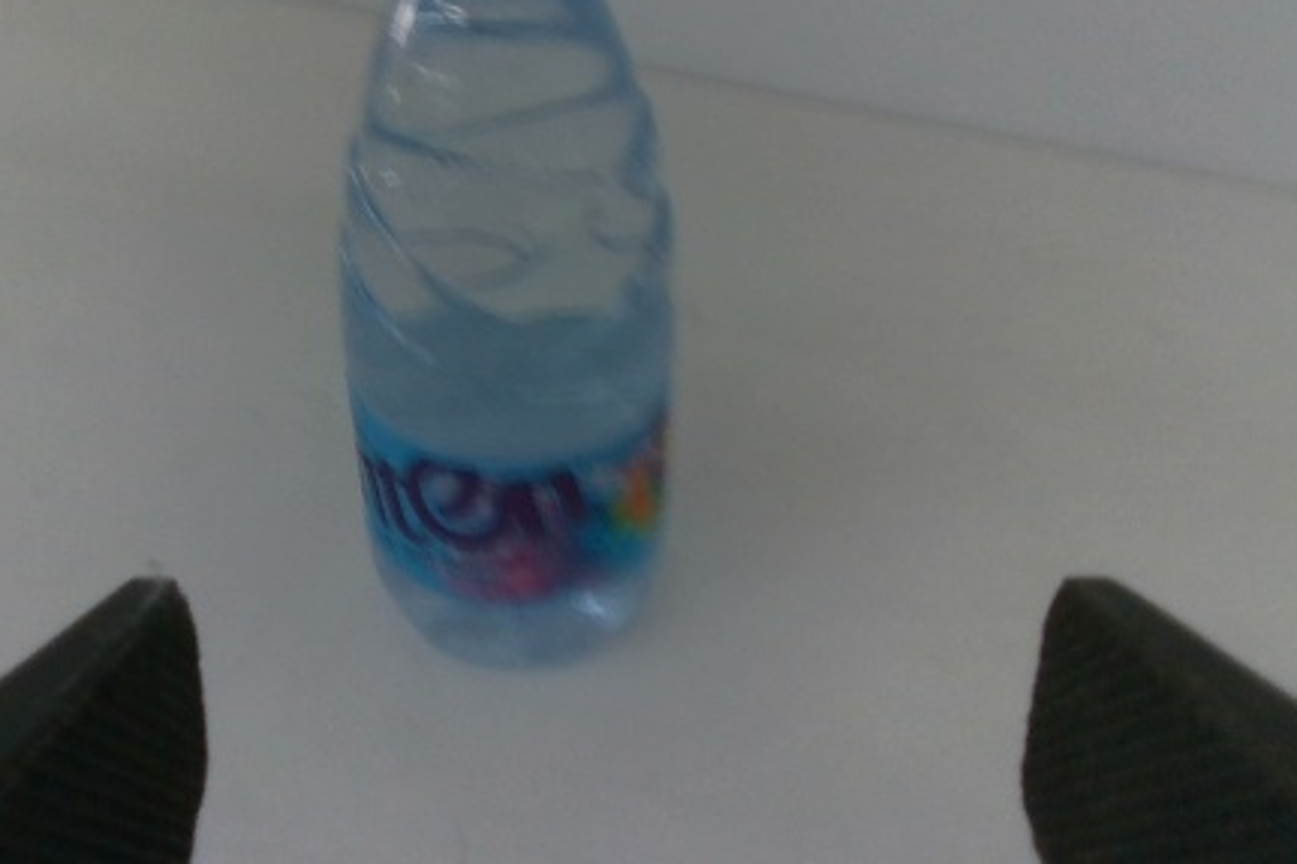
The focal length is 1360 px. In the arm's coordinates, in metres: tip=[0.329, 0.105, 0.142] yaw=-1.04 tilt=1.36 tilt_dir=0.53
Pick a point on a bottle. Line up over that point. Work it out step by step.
Bottle: at (507, 260)
Where the gripper would land: below the image
Gap right in the image ~ -0.013 m
Gap up in the image ~ 0.124 m
Image right, in the arm's axes = (cos(yaw), sin(yaw)) = (cos(-1.04), sin(-1.04)) = (0.506, -0.862)
Image up, in the arm's axes = (-sin(yaw), cos(yaw)) = (0.862, 0.506)
Move = gap right * image right + gap up * image up = -0.013 * (0.506, -0.862) + 0.124 * (0.862, 0.506) = (0.100, 0.074) m
Target = tip + move = (0.329, 0.105) + (0.100, 0.074) = (0.429, 0.179) m
Distance to move = sqrt(0.100**2 + 0.074**2) = 0.124 m
Already lined up (within 0.02 m)? 0.124 >= 0.02, so no
